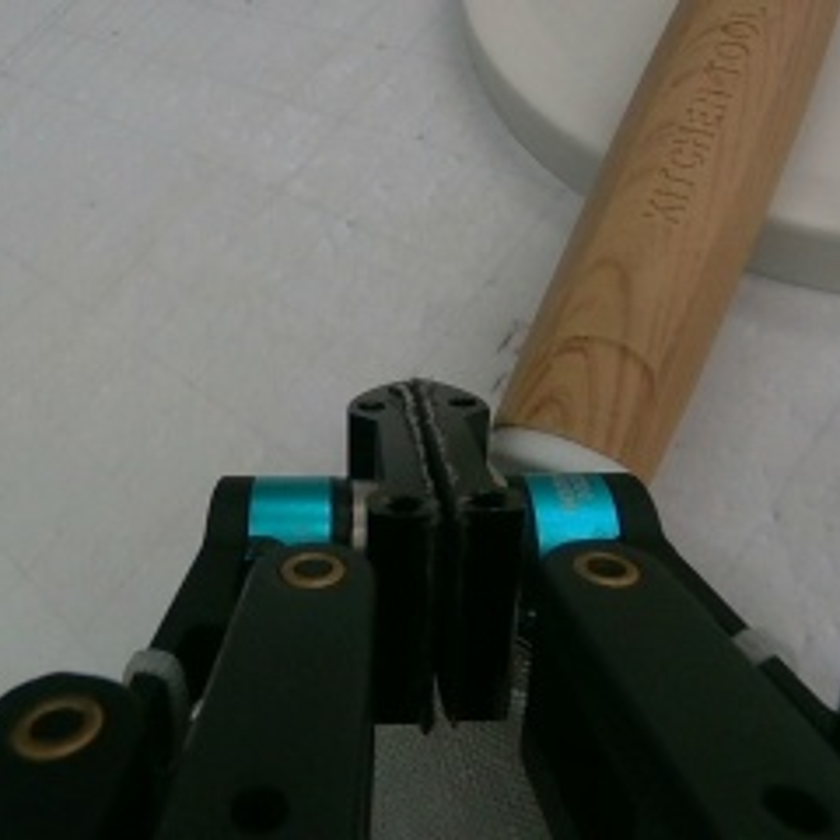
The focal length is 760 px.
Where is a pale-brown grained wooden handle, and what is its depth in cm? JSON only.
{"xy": [656, 257], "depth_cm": 10.7}
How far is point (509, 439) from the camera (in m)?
0.09
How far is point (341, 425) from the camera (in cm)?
13.6
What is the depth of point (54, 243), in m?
0.19
